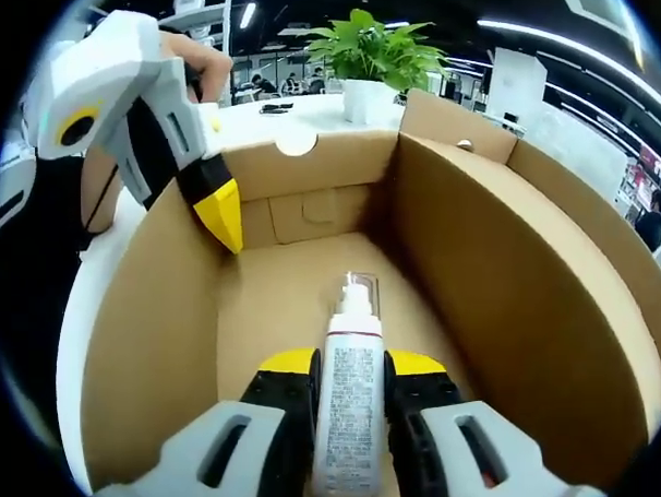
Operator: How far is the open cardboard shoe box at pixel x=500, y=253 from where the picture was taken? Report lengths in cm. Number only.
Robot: 8.7
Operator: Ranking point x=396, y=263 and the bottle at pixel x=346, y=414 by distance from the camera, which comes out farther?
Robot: point x=396, y=263
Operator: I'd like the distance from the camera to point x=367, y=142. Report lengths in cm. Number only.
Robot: 15.1
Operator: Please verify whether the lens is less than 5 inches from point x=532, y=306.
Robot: Yes.
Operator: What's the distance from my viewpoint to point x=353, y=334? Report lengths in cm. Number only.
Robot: 10.7
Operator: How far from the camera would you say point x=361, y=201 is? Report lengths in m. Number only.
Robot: 0.181
